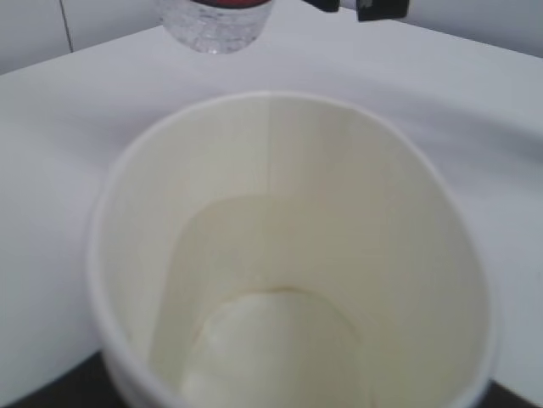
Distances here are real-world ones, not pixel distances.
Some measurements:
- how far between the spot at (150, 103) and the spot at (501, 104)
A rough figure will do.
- 33 cm
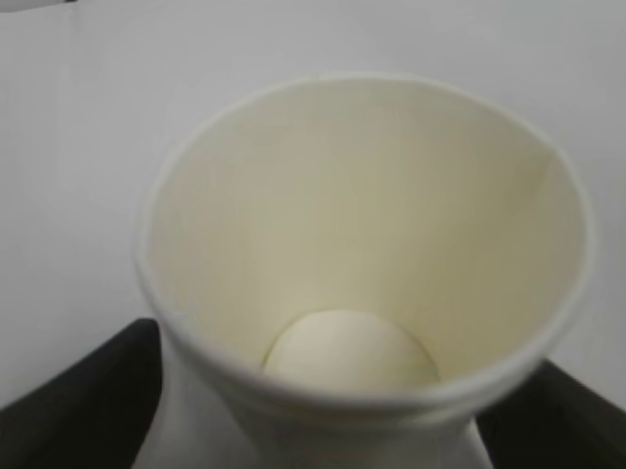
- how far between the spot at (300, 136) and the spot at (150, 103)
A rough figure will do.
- 17 cm
